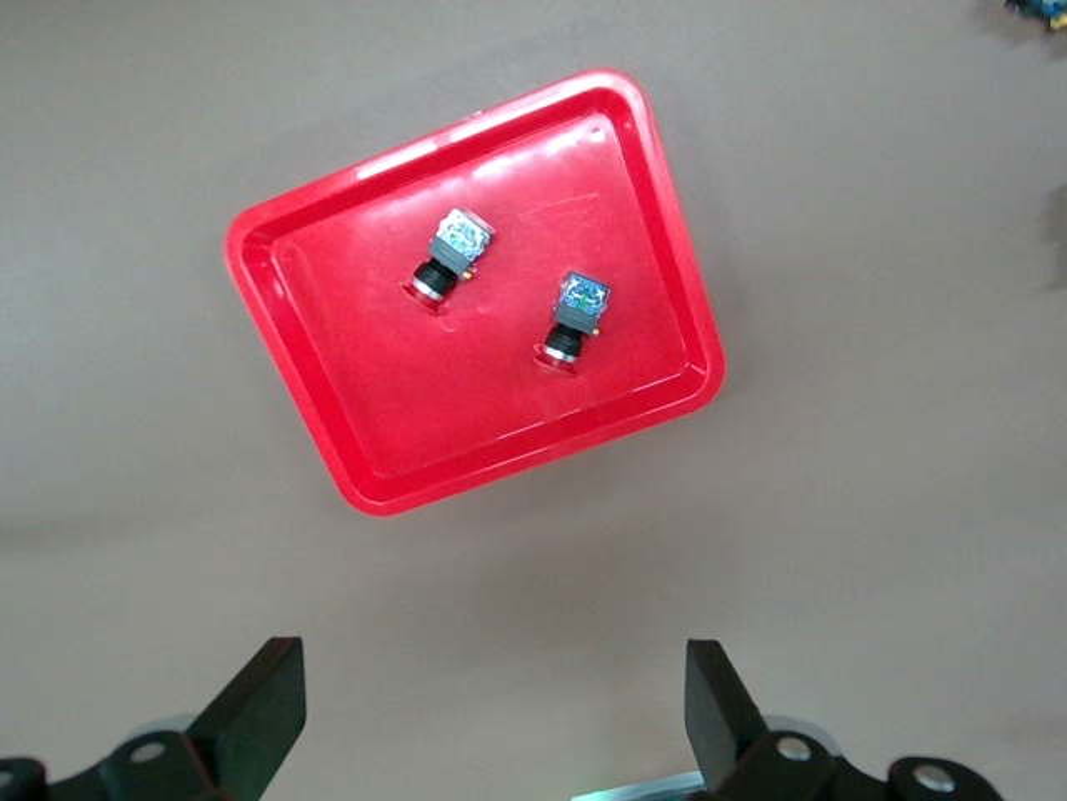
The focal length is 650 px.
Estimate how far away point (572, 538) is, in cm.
58.2
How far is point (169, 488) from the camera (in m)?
0.56
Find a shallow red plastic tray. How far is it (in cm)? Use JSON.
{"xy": [424, 408], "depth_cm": 54.5}
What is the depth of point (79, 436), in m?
0.55
